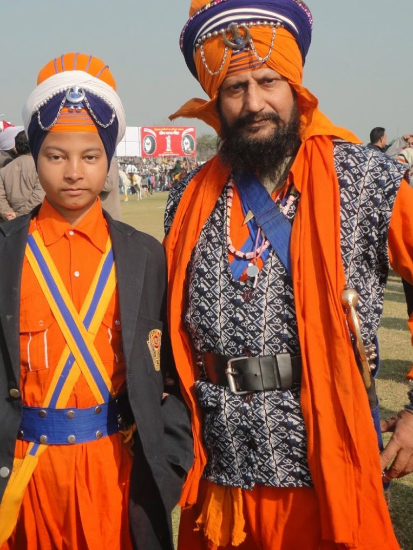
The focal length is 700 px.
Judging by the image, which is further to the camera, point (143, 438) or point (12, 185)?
point (12, 185)

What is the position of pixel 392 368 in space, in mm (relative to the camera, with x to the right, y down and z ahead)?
(1734, 879, 6622)

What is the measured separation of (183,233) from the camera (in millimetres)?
2344

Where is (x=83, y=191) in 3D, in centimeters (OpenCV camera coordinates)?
(-39, -26, 218)

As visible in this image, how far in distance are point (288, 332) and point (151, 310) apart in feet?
1.49

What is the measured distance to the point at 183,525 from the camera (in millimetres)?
2436

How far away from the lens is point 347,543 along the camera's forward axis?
1.95 metres

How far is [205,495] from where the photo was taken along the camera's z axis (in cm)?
229

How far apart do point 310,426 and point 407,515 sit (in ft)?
7.24

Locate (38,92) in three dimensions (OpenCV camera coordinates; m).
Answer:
(-0.54, -0.59, 2.24)

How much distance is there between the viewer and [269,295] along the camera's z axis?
2.13 metres

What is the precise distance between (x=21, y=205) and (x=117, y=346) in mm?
4664

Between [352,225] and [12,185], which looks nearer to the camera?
[352,225]

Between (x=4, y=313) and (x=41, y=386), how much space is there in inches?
10.2

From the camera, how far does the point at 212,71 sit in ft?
7.46

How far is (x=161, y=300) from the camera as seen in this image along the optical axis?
7.65 feet

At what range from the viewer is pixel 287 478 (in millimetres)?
2105

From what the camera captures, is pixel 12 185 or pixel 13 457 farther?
pixel 12 185

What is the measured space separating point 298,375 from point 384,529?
1.62ft

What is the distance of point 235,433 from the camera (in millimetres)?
2166

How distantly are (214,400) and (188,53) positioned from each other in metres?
1.17
